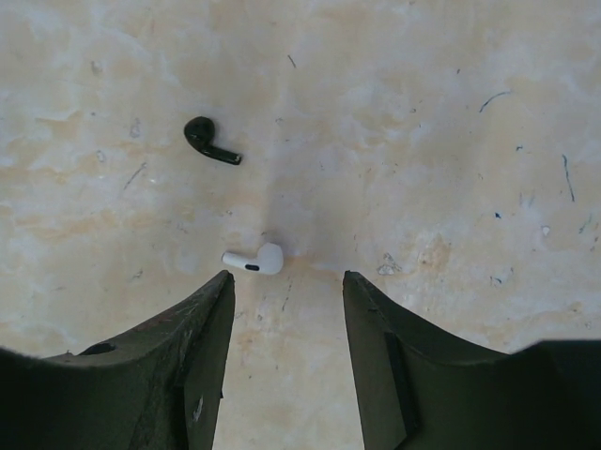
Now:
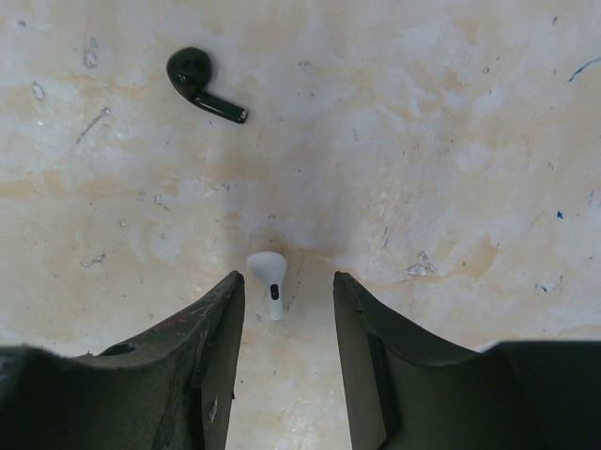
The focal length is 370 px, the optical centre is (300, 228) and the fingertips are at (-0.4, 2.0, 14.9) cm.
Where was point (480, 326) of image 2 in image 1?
[448, 317]
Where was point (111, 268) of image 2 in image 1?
[146, 281]
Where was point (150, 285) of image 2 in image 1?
[175, 294]
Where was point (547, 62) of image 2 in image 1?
[459, 100]
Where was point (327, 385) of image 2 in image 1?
[323, 380]
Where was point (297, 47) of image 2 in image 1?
[273, 109]
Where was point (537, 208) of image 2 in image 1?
[477, 211]
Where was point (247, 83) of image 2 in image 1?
[240, 137]
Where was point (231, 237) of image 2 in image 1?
[234, 251]
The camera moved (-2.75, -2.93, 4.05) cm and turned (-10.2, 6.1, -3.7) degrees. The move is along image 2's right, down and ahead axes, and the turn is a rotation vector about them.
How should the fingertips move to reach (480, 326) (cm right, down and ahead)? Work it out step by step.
Same point in image 1: (448, 317)
Lens distortion: small
With the camera's turn undone = (448, 317) rotated by (10.2, -6.1, 3.7) degrees = (397, 255)
Disparity in x = 397 - 480 = -83 px
Pixels from centre = 397 - 300 = 97 px
Depth = (focal length * move right - pixels from centre * move ahead) / disparity = (370 * (-2.75) - 97 * 4.05) / (-83) = (-1017.5 - 392.85) / (-83) = -1410.35 / (-83) = 17.0 cm
Right of the camera: about 8.4 cm
Down from the camera: about 4.6 cm
From the fingertips = (right, down, depth) - fingertips = (8.4, 4.6, 17.0) - (-0.4, 2.0, 14.9) = (8.8, 2.6, 2.1) cm
Between the fingers? no
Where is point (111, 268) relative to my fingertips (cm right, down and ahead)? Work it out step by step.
Same point in image 1: (146, 281)
Lens distortion: small
With the camera's turn undone = (146, 281) rotated by (10.2, -6.1, 3.7) degrees = (98, 204)
Disparity in y = 204 - 268 = -64 px
Pixels from centre = 204 - 228 = -24 px
Depth = (focal length * move down - pixels from centre * move ahead) / disparity = (370 * (-2.93) - (-24) * 4.05) / (-64) = (-1084.1 - (-97.2)) / (-64) = -986.9 / (-64) = 15.4 cm
Right of the camera = (x - centre x) * depth / focal length = (111 - 300) * 15.4 / 370 = -7.9 cm
Down from the camera = (y - centre y) * depth / focal length = (268 - 228) * 15.4 / 370 = 1.7 cm
From the fingertips = (right, down, depth) - fingertips = (-7.9, 1.7, 15.4) - (-0.4, 2.0, 14.9) = (-7.5, -0.3, 0.5) cm
Between the fingers? no
